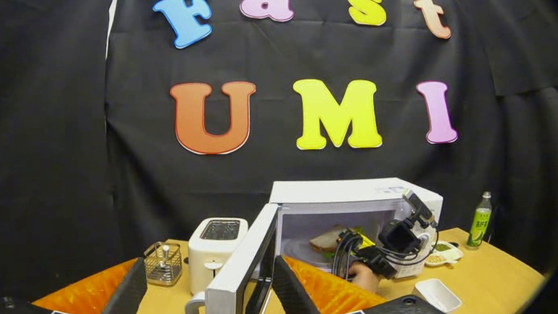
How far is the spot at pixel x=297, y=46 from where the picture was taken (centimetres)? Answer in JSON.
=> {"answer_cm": 95.7}
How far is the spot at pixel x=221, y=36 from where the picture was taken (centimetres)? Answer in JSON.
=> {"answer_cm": 91.9}
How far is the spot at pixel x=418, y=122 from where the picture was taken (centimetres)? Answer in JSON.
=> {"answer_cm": 97.0}
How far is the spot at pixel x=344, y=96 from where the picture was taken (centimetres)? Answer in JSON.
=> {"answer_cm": 97.2}
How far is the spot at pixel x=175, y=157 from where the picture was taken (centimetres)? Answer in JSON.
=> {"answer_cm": 89.1}
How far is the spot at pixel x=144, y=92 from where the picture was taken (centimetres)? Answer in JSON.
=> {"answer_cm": 86.6}
